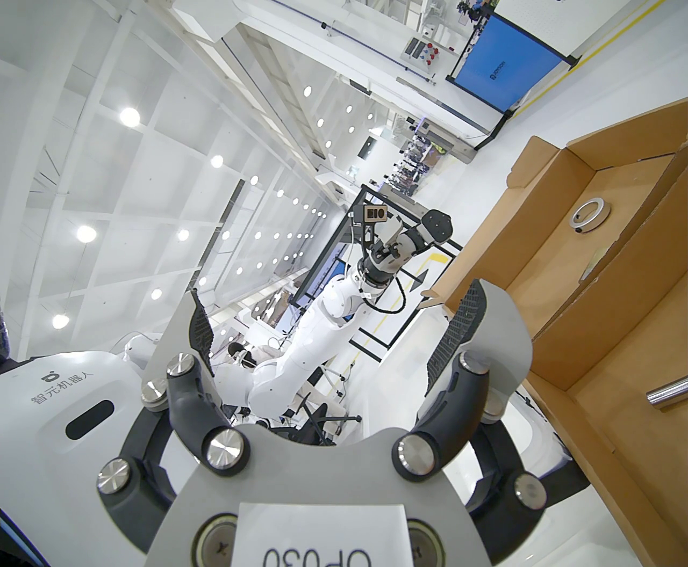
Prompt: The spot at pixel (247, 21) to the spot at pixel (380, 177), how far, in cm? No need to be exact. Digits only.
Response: 295

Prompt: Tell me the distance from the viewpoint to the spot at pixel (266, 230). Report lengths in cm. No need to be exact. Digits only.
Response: 543

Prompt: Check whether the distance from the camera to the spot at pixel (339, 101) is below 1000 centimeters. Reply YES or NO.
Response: YES.

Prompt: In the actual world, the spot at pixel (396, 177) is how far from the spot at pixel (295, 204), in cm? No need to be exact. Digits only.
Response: 216

